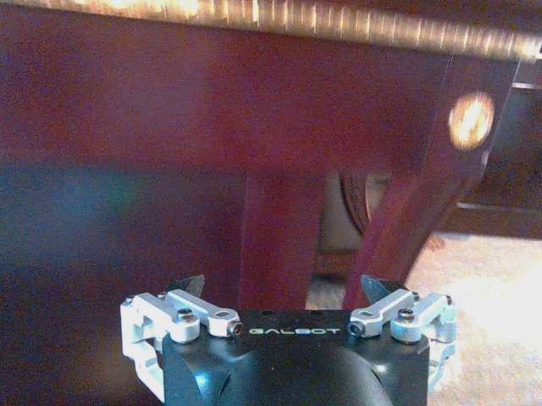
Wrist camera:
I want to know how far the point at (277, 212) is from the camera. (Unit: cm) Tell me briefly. The camera sees the point at (277, 212) at a depth of 74.9 cm.
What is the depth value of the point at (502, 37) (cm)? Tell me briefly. In this image, the depth of the point at (502, 37) is roughly 27.2 cm.
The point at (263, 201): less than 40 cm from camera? no
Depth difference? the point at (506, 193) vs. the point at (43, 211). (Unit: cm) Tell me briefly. With the point at (43, 211) set to zero depth, the point at (506, 193) sits at 112.2 cm.
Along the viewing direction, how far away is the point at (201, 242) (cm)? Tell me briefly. In camera coordinates, the point at (201, 242) has a depth of 73.6 cm.
